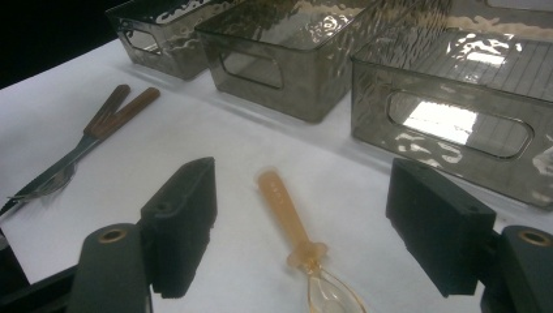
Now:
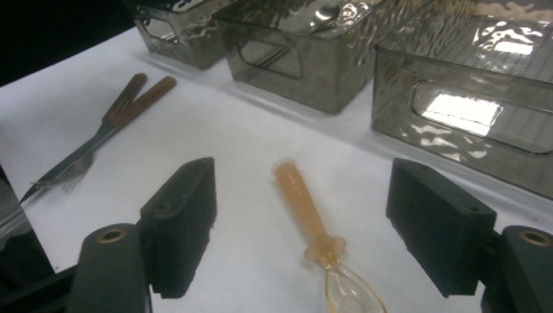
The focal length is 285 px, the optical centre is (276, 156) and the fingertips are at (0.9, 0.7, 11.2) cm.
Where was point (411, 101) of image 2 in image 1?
[387, 109]
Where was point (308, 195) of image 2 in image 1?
[290, 202]
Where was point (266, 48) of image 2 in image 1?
[248, 60]
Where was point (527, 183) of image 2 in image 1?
[496, 185]
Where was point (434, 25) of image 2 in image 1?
[408, 37]
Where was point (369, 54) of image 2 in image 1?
[347, 64]
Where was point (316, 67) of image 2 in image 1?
[296, 77]
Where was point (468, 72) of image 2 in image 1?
[438, 82]
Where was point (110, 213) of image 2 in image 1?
[92, 225]
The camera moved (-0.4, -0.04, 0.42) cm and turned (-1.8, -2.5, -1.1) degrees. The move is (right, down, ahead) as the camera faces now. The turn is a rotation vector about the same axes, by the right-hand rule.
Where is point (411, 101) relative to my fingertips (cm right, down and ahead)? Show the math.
Same point in image 1: (387, 109)
Lens distortion: small
Corrected for the turn = (387, 109) rotated by (1.8, 2.5, 1.1) degrees = (403, 101)
Shift in x = 403 - 411 = -8 px, too small to triangulate
Depth by eye ~ 20.4 cm
Right of the camera ~ 9.8 cm
Down from the camera ~ -4.0 cm
Offset = (right, down, depth) - fingertips = (9.8, -4.0, 20.4) - (0.9, 0.7, 11.2) = (8.9, -4.7, 9.2) cm
Would closing now pinch that exact spot? no
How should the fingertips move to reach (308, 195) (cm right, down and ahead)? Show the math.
Same point in image 1: (290, 202)
Lens distortion: small
Corrected for the turn = (290, 202) rotated by (1.8, 2.5, 1.1) degrees = (302, 193)
Shift in x = 302 - 308 = -6 px, too small to triangulate
Depth by eye ~ 20.3 cm
Right of the camera = (x - centre x) * depth / focal length = (308 - 276) * 20.3 / 285 = 2.3 cm
Down from the camera = (y - centre y) * depth / focal length = (195 - 156) * 20.3 / 285 = 2.8 cm
Offset = (right, down, depth) - fingertips = (2.3, 2.8, 20.3) - (0.9, 0.7, 11.2) = (1.4, 2.1, 9.1) cm
Would closing now pinch that exact spot? no
